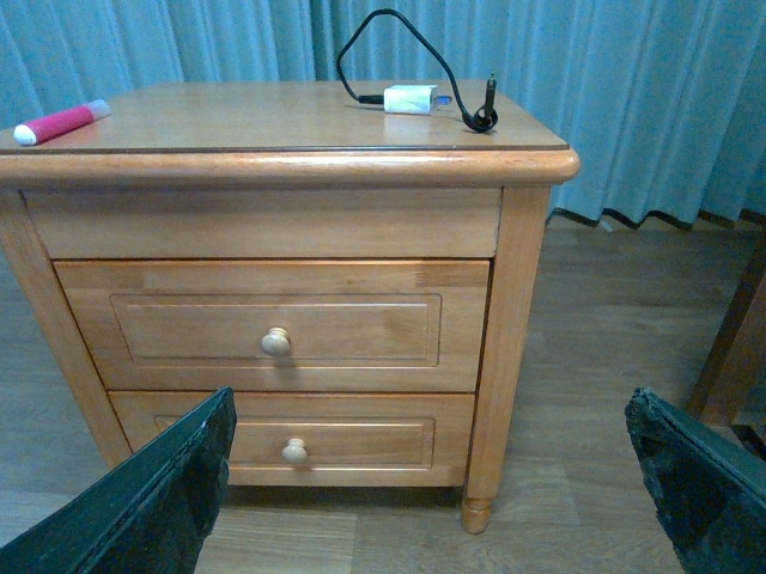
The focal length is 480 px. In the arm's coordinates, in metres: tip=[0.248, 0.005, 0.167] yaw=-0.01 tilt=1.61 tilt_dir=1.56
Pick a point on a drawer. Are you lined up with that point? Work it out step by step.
Drawer: at (275, 325)
Going straight down, the gripper lands: below the image
Error right in the image ≈ -0.113 m
Error up in the image ≈ 0.297 m
Image right, in the arm's axes = (cos(yaw), sin(yaw)) = (cos(-0.01), sin(-0.01)) = (1.000, -0.010)
Image up, in the arm's axes = (-sin(yaw), cos(yaw)) = (0.010, 1.000)
Move = error right × image right + error up × image up = -0.113 × (1.000, -0.010) + 0.297 × (0.010, 1.000) = (-0.110, 0.298) m
Target = tip + move = (0.248, 0.005) + (-0.110, 0.298) = (0.138, 0.303) m
Length of the move = √((-0.110)² + 0.298²) = 0.318 m
Lined up (within 0.02 m)? 0.318 ≥ 0.02, so no
